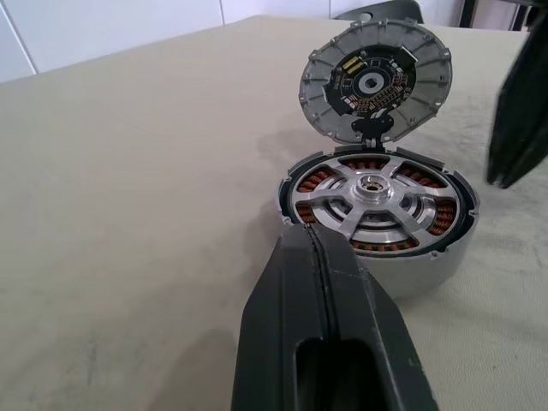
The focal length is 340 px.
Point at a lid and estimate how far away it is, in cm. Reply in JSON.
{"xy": [378, 81], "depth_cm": 18.3}
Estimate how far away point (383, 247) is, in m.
0.14
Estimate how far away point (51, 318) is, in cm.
15.9
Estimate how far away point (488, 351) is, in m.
0.13
